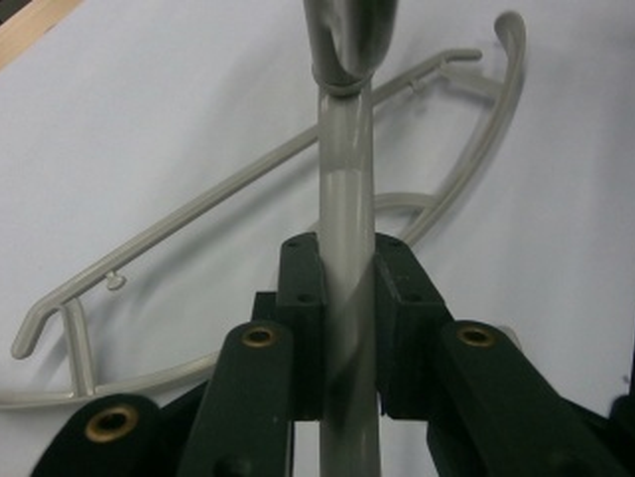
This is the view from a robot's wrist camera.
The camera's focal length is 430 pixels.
**depth check: the point at 88,203 beyond the point at 435,44?**
Nope

**For this image, determine the depth of the point at 618,70. Give it in centimetres. No need to be exact. Tell me briefly.**
The depth is 32 centimeters.

**How far is the point at 227,44 from where the picture was taken (centimetres)? No need to be exact. Tell me briefly.**
I'd estimate 36 centimeters.

**From this vantage point, how far off is the point at 227,458 (centimetres)? No need to be exact. Tell me briefly.**
Looks like 5 centimeters.

**Could you tell me how far apart the point at 227,44 and the point at 88,203 really are (centimetres)? No need to be exact. Tell me briefly.**
Roughly 18 centimeters in a straight line.

